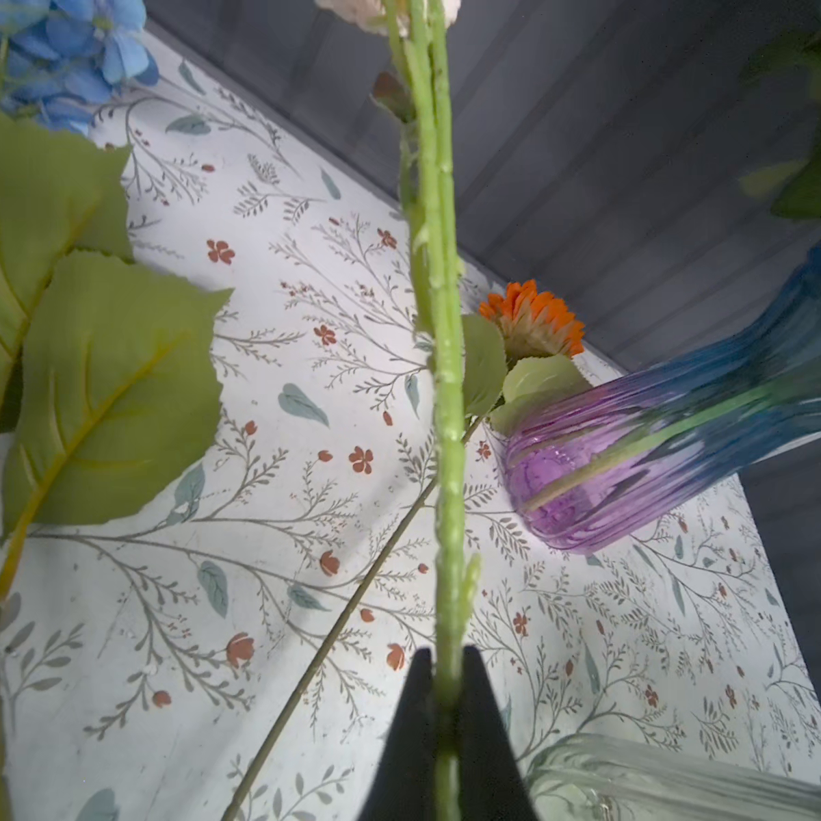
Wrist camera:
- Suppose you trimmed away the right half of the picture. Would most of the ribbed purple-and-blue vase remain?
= no
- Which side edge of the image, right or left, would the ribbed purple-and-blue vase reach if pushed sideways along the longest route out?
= left
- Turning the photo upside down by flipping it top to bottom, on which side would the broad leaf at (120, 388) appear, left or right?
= left
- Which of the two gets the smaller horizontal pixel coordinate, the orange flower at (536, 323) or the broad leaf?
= the broad leaf
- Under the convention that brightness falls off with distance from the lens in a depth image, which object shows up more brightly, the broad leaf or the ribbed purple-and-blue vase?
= the broad leaf
